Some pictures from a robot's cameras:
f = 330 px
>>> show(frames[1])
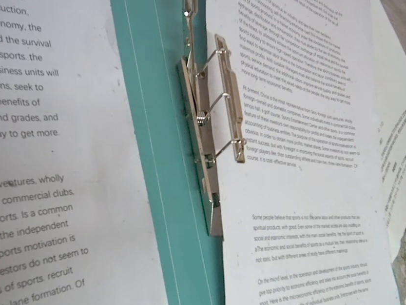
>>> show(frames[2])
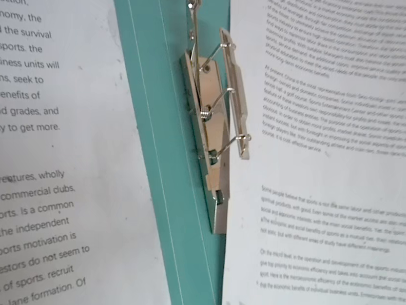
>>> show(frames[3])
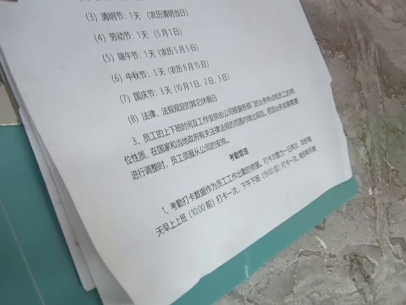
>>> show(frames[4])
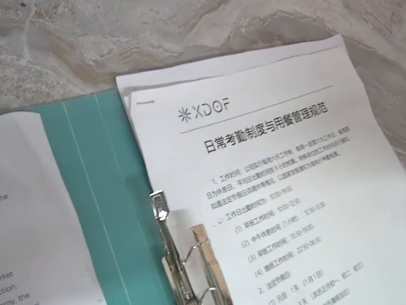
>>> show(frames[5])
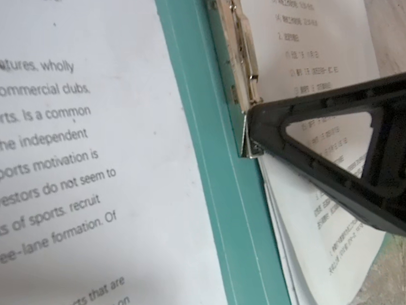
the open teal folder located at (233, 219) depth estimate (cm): 15
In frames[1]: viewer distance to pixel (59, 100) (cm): 15
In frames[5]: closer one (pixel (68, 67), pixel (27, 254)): pixel (27, 254)
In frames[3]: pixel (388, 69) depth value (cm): 35
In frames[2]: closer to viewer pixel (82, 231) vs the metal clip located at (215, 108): pixel (82, 231)
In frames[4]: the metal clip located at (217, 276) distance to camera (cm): 18
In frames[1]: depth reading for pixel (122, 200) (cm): 16
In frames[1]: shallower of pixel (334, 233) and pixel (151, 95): pixel (151, 95)
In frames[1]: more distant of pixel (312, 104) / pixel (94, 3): pixel (312, 104)
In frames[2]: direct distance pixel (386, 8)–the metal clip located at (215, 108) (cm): 17
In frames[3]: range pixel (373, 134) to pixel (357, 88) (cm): 4
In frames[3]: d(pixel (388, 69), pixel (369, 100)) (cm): 6
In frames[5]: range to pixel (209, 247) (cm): 13
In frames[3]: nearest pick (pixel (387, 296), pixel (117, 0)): pixel (117, 0)
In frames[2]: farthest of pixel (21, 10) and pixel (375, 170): pixel (375, 170)
